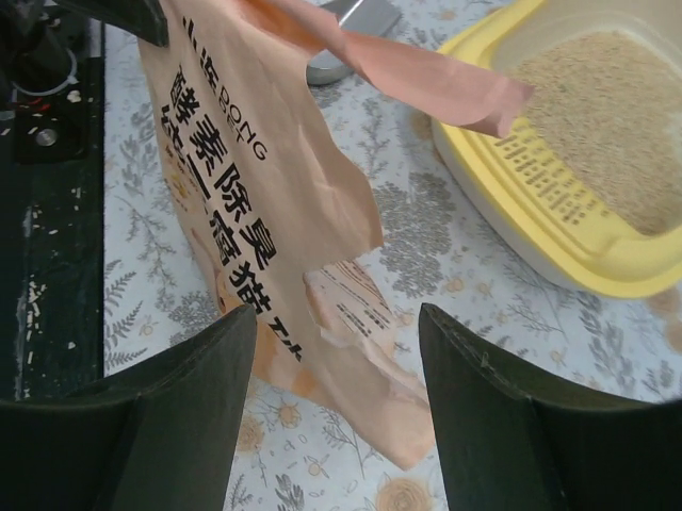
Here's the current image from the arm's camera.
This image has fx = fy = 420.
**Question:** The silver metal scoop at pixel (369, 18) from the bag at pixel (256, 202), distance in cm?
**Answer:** 40.2 centimetres

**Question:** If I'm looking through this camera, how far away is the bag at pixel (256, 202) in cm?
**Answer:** 18.3 centimetres

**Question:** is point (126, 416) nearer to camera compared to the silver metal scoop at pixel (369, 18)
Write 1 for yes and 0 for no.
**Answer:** 1

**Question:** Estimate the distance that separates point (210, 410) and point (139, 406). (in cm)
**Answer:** 3.6 centimetres

